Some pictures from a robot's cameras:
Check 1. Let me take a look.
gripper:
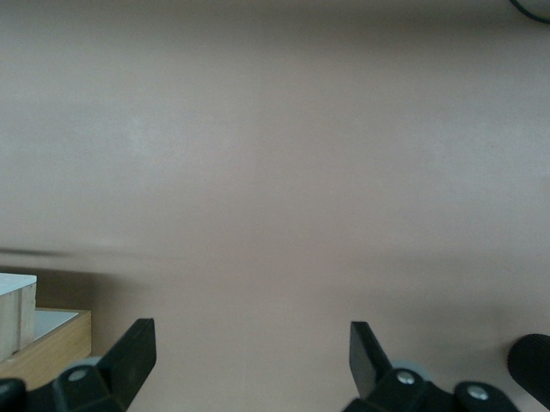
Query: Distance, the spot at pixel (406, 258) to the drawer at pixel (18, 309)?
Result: Approximately 21.9 inches.
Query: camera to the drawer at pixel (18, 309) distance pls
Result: Approximately 16.5 inches.
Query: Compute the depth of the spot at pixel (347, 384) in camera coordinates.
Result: Approximately 22.1 inches.
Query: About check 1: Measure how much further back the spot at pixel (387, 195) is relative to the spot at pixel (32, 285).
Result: Approximately 4.0 inches.
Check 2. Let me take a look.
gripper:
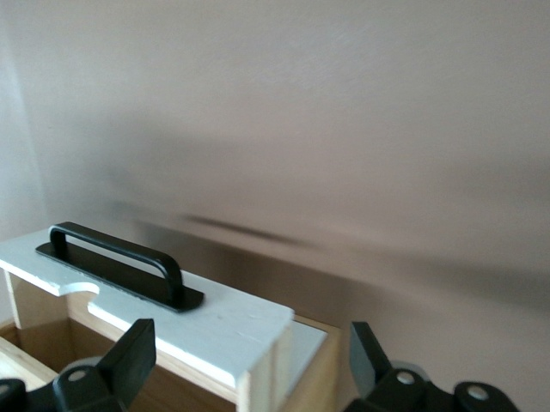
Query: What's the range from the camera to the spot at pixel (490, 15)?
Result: Approximately 9.5 inches.
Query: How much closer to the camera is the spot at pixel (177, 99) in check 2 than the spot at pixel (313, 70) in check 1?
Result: 5.1 inches.
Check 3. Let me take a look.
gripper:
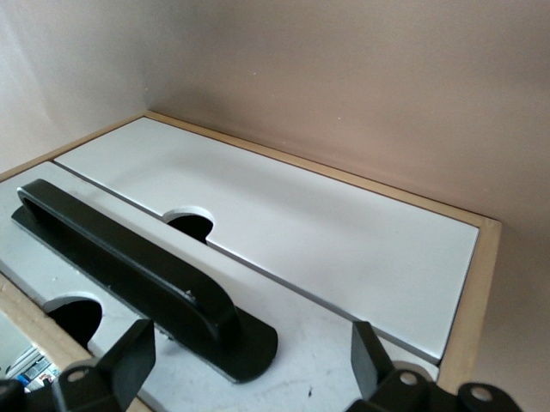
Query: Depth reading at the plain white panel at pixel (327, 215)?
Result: Approximately 8.4 inches.
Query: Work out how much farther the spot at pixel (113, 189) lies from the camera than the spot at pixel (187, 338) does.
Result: Approximately 3.9 inches.
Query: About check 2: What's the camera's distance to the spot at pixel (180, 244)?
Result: Approximately 18.2 inches.
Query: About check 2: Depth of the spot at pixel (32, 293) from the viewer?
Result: Approximately 14.7 inches.
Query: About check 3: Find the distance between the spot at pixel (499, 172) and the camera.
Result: Approximately 7.6 inches.
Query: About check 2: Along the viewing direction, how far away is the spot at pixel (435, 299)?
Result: Approximately 12.4 inches.
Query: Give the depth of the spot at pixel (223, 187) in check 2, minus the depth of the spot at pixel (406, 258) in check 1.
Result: -5.7 inches.
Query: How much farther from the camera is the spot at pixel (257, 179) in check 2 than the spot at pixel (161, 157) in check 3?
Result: 3.8 inches.
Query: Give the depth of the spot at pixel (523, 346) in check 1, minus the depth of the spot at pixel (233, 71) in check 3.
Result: 11.0 inches.
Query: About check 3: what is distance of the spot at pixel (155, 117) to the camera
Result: Approximately 13.2 inches.
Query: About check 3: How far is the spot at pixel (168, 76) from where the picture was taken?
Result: Approximately 11.9 inches.
